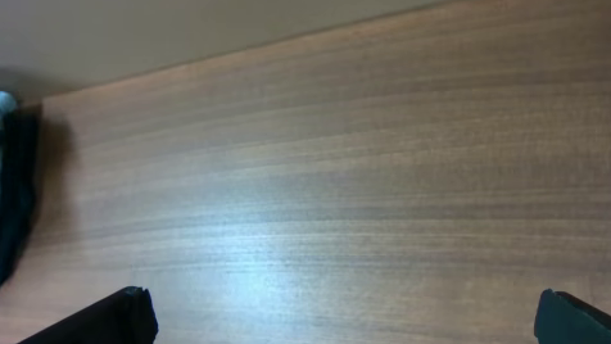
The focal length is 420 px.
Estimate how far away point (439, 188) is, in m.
0.39
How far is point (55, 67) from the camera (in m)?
0.60
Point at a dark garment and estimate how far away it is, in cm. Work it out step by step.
Position in the image: (10, 223)
Endpoints: (0, 285), (26, 113)
Apparent span = √((26 - 0)² + (285 - 113)²) = 174 px
Real span ≈ 26.2 cm
Depth = focal length · real span / apparent span = 420 · 26.2 / 174 = 63.2 cm
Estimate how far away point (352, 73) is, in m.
0.47
